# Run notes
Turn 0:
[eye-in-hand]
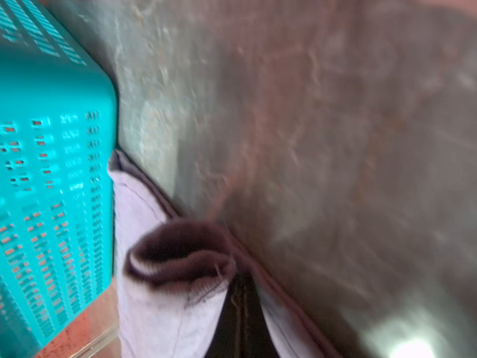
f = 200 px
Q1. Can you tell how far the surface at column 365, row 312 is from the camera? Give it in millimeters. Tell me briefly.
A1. About 69 mm from the camera.

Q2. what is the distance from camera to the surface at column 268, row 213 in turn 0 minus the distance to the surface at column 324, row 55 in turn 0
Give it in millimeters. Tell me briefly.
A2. About 27 mm further away.

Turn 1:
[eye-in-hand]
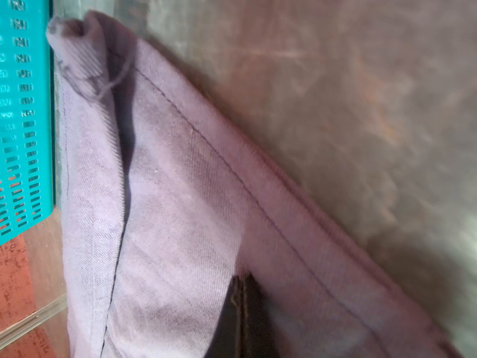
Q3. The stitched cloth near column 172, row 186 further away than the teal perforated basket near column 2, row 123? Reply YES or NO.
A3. NO

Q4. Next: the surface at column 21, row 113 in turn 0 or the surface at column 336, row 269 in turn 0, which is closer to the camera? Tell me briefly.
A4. That would be the surface at column 336, row 269 in turn 0.

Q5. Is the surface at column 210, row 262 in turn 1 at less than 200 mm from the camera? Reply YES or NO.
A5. YES

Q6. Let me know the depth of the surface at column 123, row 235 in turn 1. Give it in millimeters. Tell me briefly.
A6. The depth is 136 mm.

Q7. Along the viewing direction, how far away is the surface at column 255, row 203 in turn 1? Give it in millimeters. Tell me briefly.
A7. I'd say 82 mm.

